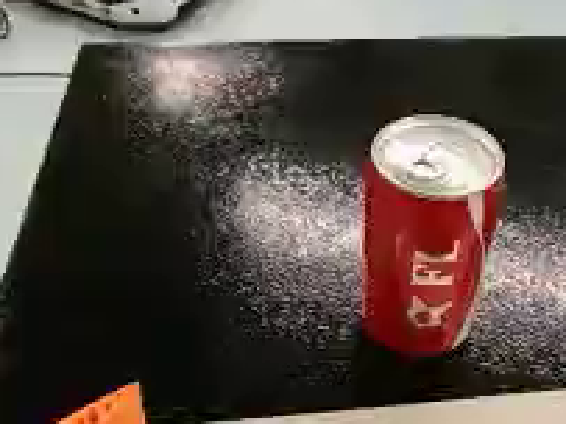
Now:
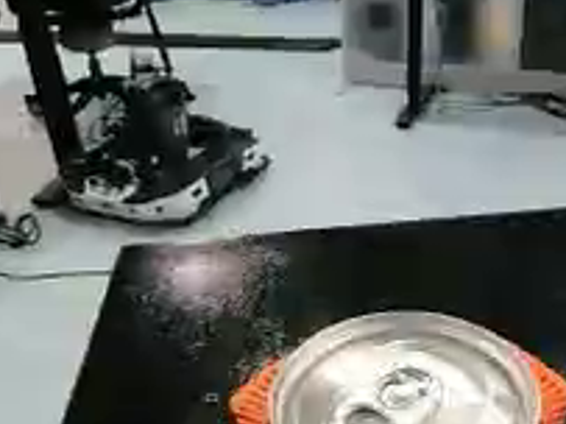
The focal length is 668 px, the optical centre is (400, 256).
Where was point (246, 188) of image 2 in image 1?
out of view
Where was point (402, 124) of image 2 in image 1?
out of view
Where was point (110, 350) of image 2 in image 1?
[76, 145]
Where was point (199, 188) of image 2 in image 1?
out of view
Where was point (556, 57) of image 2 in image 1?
out of view
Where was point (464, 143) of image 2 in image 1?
out of view
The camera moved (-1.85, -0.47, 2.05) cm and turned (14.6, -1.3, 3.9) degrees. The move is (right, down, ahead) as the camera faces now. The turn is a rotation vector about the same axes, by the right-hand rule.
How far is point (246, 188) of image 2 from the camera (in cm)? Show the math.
In image 1: out of view, so can't triangulate
Depth ~ 240.8 cm
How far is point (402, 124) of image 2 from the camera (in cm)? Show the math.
In image 1: out of view, so can't triangulate
Depth ~ 294.8 cm
